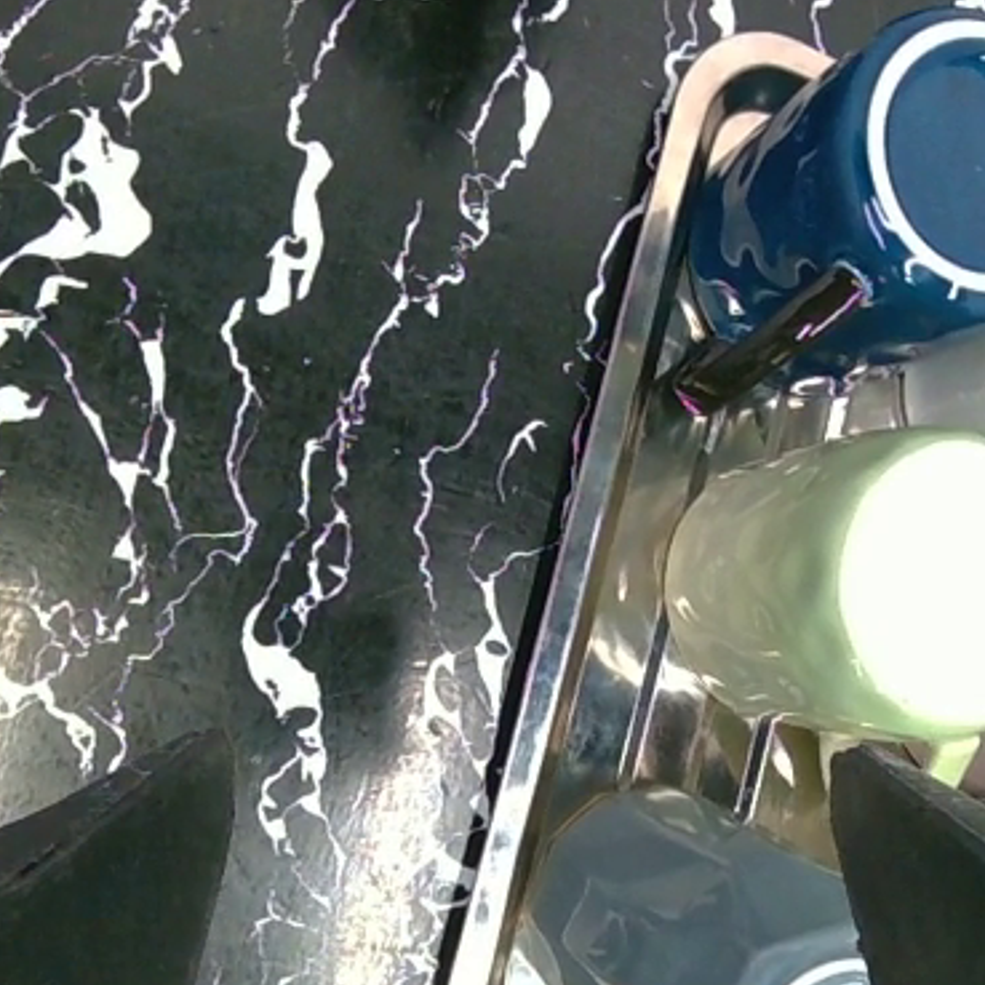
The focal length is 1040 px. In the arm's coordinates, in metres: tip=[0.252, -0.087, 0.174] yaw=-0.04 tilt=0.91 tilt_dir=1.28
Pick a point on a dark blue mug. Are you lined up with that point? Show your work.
Dark blue mug: at (906, 206)
Where the gripper would land if it went straight down: (367, 694)
Error right in the picture ≈ 0.119 m
Error up in the picture ≈ 0.127 m
Picture right, in the arm's axes = (cos(yaw), sin(yaw)) = (cos(-0.04), sin(-0.04)) = (0.999, -0.040)
Picture up, in the arm's axes = (-sin(yaw), cos(yaw)) = (0.040, 0.999)
Move = error right × picture right + error up × picture up = 0.119 × (0.999, -0.040) + 0.127 × (0.040, 0.999) = (0.124, 0.122) m
Target = tip + move = (0.252, -0.087) + (0.124, 0.122) = (0.376, 0.035) m
Length of the move = √(0.124² + 0.122²) = 0.174 m
Lined up (within 0.02 m)? 0.174 ≥ 0.02, so no
